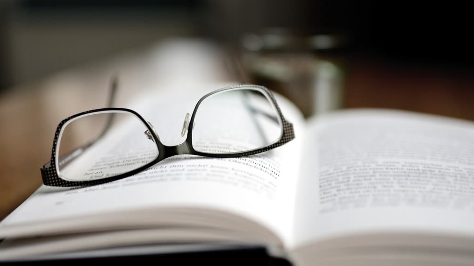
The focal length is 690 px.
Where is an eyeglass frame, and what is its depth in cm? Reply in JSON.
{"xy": [162, 149], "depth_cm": 34.3}
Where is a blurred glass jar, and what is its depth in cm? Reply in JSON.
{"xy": [294, 67], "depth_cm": 49.5}
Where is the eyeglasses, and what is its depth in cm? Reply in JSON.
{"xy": [143, 147], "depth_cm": 36.3}
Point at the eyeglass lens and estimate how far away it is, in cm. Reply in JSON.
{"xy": [103, 146], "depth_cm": 38.8}
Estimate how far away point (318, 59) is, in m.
0.510
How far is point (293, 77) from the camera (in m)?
0.479
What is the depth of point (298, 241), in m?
0.293
